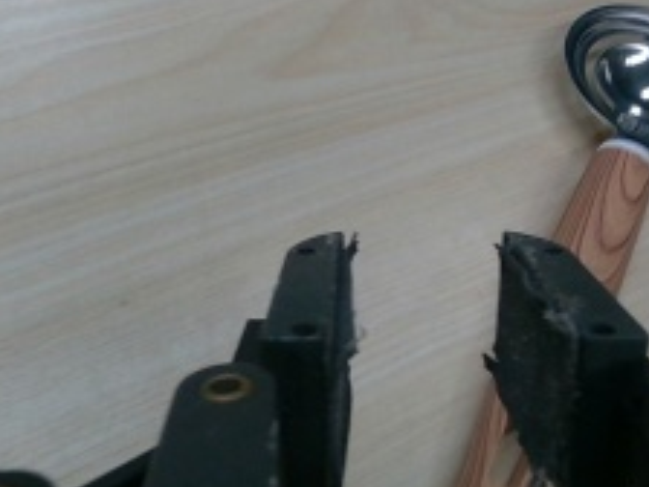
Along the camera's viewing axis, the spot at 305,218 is 18.6 centimetres out.
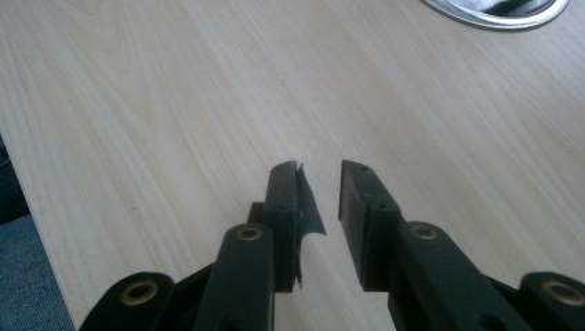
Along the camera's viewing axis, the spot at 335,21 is 19.0 centimetres out.
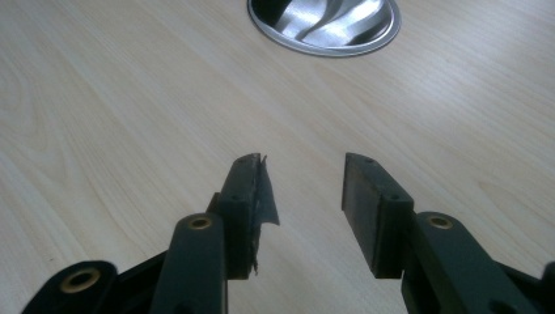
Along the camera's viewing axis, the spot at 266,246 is 16.3 centimetres out.
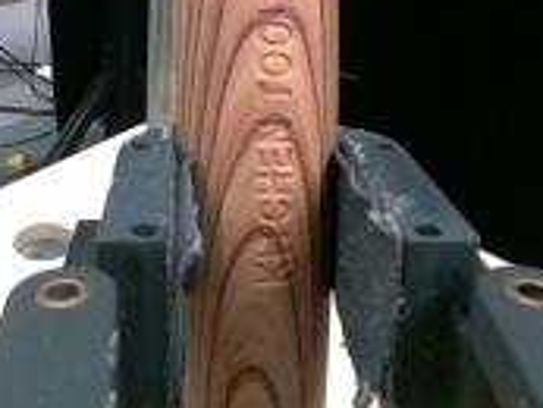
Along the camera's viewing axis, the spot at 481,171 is 123.3 centimetres out.
